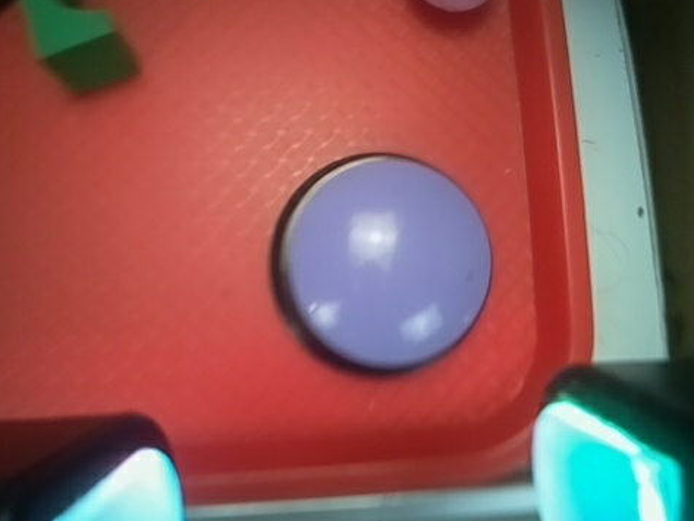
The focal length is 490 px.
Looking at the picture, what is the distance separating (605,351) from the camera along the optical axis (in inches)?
8.03

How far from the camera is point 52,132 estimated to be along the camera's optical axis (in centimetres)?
19.8

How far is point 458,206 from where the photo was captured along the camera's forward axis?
169 mm

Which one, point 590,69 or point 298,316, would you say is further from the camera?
point 590,69

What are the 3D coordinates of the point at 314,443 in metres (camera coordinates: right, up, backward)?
(-0.013, -0.073, -0.191)

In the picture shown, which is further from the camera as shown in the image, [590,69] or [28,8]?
[590,69]

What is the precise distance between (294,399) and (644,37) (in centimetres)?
22.9

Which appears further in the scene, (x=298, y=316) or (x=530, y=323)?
(x=530, y=323)

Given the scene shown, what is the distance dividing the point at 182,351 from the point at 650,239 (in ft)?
0.683

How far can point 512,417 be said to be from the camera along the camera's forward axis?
193 mm

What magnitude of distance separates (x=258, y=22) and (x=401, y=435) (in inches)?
7.23

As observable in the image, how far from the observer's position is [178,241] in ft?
0.647

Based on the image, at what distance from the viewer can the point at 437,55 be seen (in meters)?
0.210

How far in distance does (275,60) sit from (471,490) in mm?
194

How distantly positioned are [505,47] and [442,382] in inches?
5.88

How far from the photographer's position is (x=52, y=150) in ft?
0.649

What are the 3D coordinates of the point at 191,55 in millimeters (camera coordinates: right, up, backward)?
(-66, 87, -204)

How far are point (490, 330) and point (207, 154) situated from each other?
13.9 cm

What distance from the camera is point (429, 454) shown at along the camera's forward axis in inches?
7.38

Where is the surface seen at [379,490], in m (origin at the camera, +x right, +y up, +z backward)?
(0.012, -0.088, -0.182)

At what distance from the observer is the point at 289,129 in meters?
0.204
